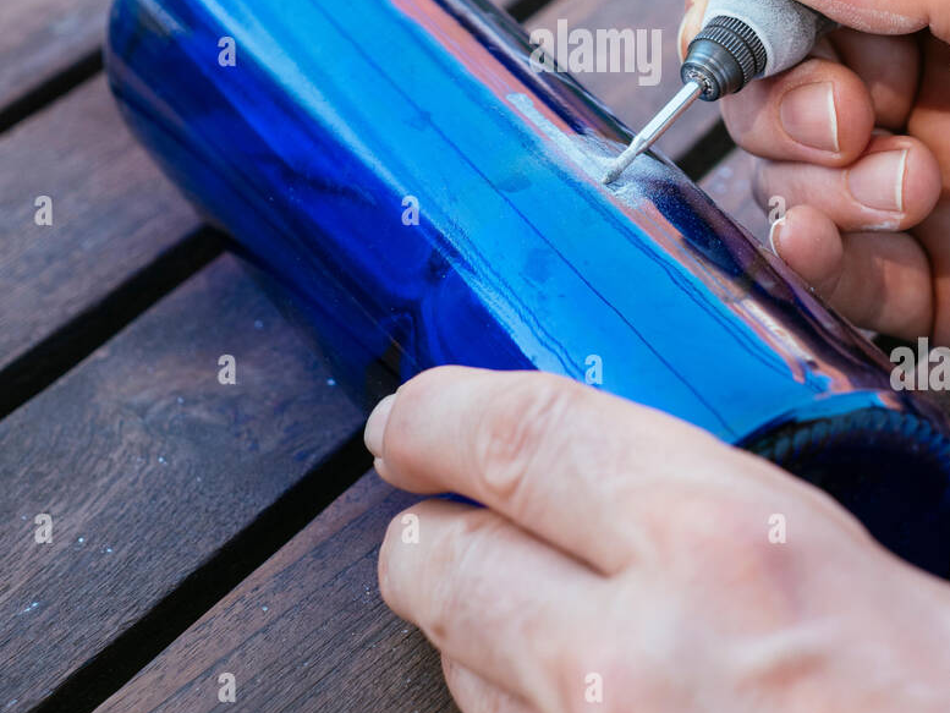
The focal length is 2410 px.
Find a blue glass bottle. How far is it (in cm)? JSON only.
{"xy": [465, 179], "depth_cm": 53.2}
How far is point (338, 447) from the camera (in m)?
0.591
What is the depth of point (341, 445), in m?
0.591
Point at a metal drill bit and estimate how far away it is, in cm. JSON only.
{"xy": [655, 127], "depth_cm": 55.6}
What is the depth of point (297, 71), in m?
0.557
